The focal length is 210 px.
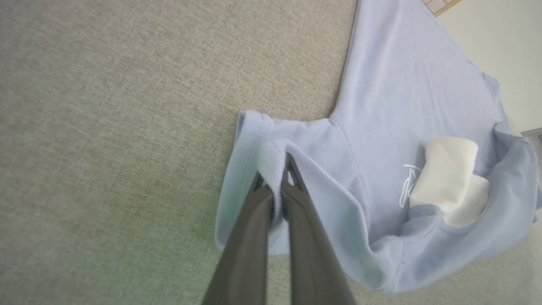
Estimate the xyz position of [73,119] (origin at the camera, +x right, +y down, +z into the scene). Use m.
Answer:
(-0.088, -0.011, 0.090)

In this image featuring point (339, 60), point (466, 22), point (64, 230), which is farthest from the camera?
point (466, 22)

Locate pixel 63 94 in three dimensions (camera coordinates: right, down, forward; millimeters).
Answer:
(-93, -22, 89)

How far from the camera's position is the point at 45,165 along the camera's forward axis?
0.275ft

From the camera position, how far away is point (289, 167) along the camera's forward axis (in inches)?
3.58

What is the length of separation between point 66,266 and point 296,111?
0.14 m

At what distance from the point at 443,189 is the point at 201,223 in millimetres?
191

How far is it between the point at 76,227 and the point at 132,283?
3.6 cm

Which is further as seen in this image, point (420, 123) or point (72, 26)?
point (420, 123)

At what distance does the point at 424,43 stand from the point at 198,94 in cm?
27.8

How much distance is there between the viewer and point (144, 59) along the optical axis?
4.14 inches

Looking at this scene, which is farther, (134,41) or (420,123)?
(420,123)

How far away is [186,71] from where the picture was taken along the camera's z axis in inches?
4.46

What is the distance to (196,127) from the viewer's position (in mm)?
111

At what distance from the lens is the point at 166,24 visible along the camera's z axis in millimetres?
112

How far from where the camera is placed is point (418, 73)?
218 mm

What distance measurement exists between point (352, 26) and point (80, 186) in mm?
226

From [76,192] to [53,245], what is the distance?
0.079 feet

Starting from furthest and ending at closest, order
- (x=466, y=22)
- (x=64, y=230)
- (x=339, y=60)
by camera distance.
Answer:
(x=466, y=22), (x=339, y=60), (x=64, y=230)

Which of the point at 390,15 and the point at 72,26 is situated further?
the point at 390,15

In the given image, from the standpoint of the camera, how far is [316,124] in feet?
0.45

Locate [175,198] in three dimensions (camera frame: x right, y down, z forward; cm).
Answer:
(-4.8, 2.7, 10.3)

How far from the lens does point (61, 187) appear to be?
8.6 centimetres
